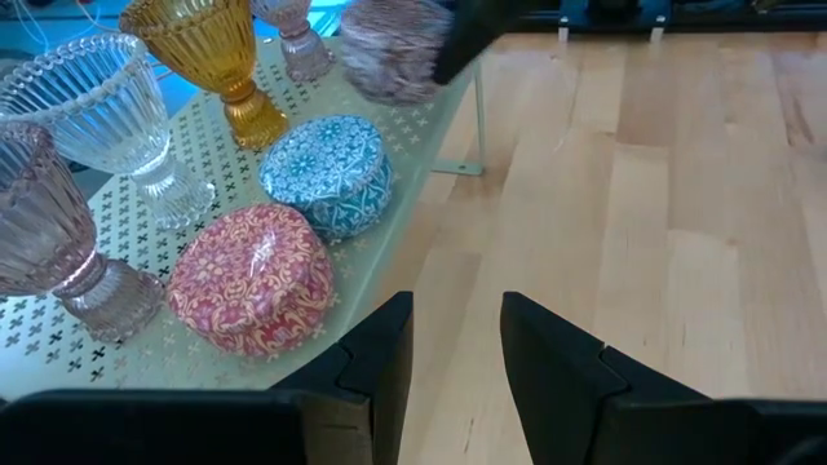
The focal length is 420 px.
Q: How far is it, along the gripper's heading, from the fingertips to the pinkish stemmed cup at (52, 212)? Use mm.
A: 50 mm
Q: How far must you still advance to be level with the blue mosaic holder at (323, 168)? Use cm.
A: 9.5 cm
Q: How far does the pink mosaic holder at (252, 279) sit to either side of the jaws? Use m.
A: left 0.075 m
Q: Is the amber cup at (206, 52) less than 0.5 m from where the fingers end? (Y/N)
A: Y
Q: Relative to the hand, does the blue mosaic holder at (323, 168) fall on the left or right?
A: left
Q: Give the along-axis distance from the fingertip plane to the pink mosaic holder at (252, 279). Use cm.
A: 5.1 cm
